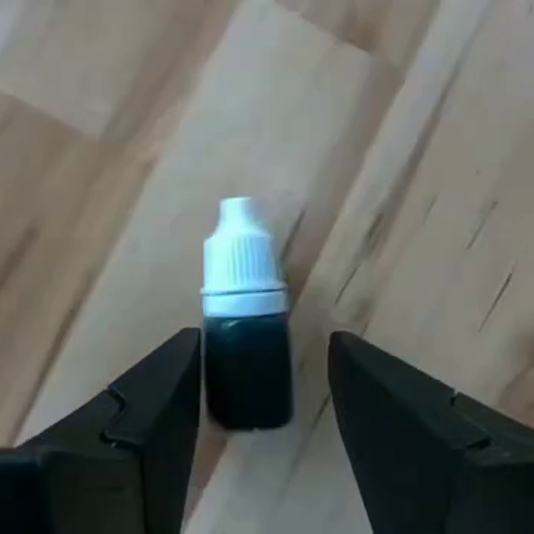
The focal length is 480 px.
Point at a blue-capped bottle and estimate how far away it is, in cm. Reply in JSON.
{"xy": [248, 368], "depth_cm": 10.1}
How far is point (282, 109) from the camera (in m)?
0.11
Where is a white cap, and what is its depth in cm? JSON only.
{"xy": [245, 288], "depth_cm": 10.1}
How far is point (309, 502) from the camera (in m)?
0.11
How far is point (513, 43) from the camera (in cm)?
12.0
